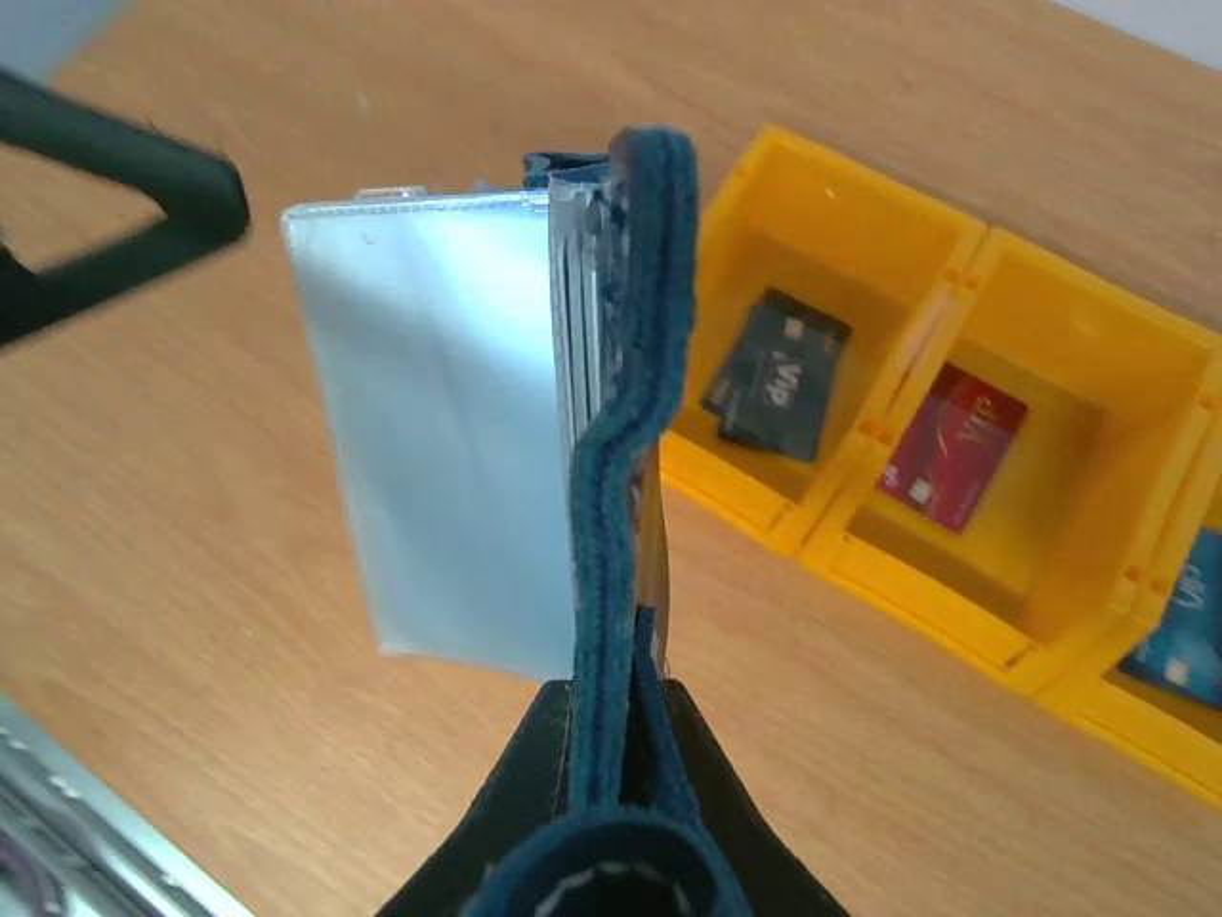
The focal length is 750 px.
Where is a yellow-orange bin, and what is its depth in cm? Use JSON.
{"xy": [804, 224], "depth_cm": 41.1}
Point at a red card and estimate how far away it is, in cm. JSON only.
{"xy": [944, 463], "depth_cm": 39.4}
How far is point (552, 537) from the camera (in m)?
0.134
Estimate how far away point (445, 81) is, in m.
0.488
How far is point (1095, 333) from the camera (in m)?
0.357
